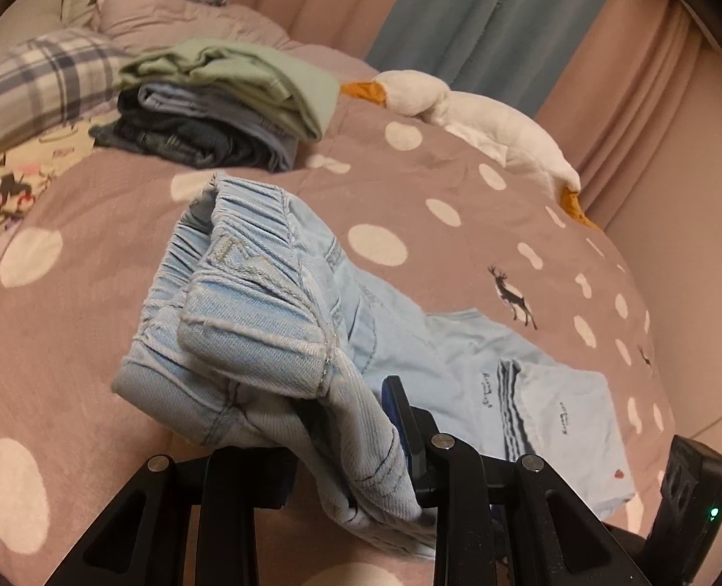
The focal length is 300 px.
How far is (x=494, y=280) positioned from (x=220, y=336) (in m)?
0.375

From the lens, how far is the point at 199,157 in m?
0.265

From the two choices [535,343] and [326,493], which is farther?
[535,343]

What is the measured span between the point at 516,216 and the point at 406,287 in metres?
0.377

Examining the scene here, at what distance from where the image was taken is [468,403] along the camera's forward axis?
208 millimetres

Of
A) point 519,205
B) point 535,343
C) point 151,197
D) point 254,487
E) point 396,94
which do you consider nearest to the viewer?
point 254,487

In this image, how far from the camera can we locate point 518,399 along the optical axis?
21.7cm

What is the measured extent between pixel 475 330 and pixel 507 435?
0.090 meters

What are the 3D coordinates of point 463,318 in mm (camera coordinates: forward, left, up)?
(251, -88, -21)

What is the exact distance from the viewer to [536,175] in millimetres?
648

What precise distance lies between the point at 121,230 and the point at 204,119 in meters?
0.152

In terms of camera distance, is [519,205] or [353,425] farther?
[519,205]

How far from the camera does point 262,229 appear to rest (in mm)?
74

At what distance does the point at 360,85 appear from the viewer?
22.33 inches

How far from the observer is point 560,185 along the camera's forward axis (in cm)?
65.8

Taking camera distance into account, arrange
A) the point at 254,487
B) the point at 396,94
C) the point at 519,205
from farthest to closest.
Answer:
1. the point at 396,94
2. the point at 519,205
3. the point at 254,487

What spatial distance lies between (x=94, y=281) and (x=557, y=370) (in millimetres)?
407

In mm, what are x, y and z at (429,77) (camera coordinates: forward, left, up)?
(609, -178, 544)

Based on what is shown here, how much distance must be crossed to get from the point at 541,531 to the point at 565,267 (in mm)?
631

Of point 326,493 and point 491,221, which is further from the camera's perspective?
point 491,221

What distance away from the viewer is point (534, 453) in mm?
183

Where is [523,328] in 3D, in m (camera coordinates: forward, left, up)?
(0.315, -0.189, -0.039)

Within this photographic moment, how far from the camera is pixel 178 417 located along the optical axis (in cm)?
5.9
